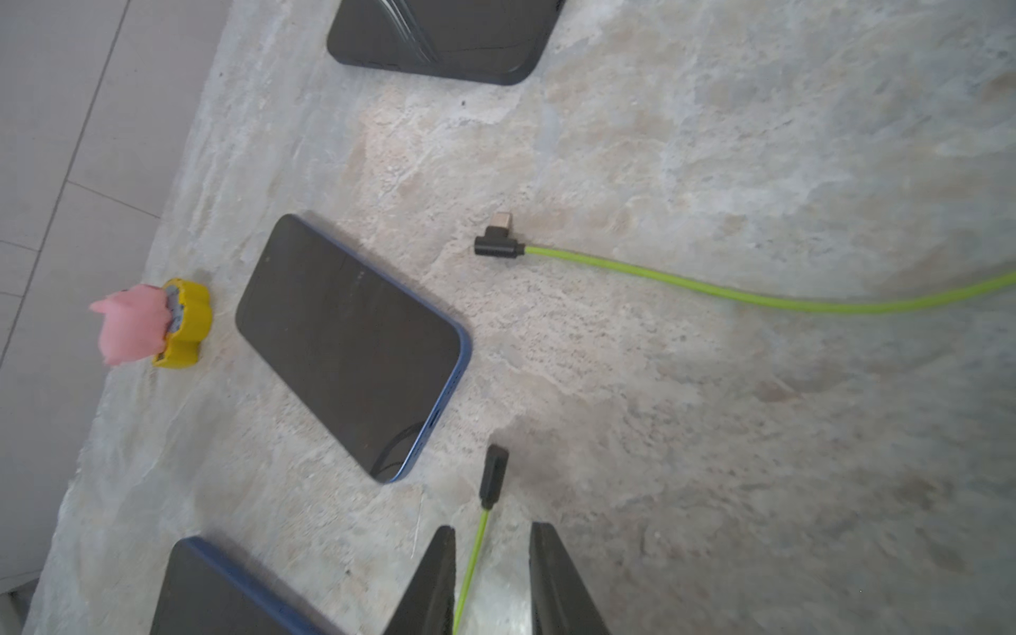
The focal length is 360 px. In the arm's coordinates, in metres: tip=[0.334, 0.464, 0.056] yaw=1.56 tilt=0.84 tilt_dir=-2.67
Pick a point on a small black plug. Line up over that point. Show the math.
Small black plug: at (495, 466)
Spot straight below the gripper: (551, 518)
Error right in the image ≈ -0.017 m
Error up in the image ≈ 0.016 m
Image right, in the arm's axes = (cos(yaw), sin(yaw)) = (cos(1.56), sin(1.56)) = (0.011, 1.000)
Image up, in the arm's axes = (-sin(yaw), cos(yaw)) = (-1.000, 0.011)
Move = error right * image right + error up * image up = -0.017 * (0.011, 1.000) + 0.016 * (-1.000, 0.011) = (-0.016, -0.017) m
Target = tip + move = (0.334, 0.464) + (-0.016, -0.017) = (0.318, 0.447) m
Distance to move = sqrt((-0.016)^2 + (-0.017)^2) = 0.023 m
Lined up to begin with (within 0.02 m)? 0.023 >= 0.02, so no
